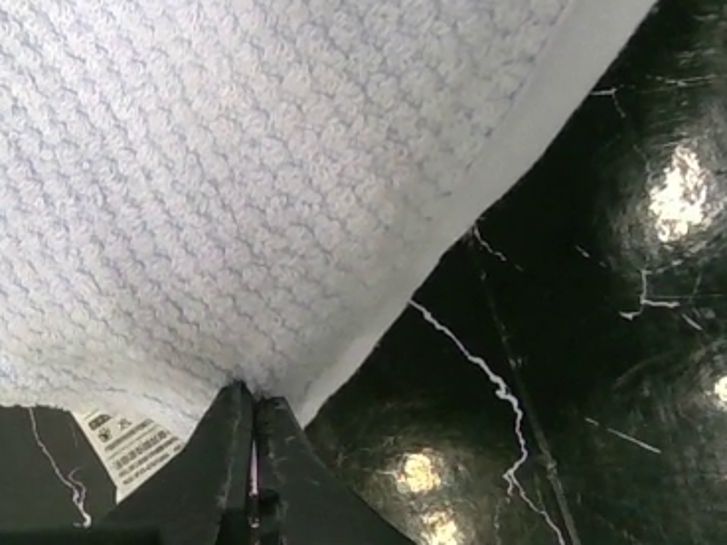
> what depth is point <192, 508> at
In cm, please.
Roughly 8.5cm.
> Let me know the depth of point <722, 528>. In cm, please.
Roughly 15.2cm.
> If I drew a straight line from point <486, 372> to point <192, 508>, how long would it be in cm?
Roughly 8.3cm.
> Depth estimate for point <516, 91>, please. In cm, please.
Roughly 12.6cm.
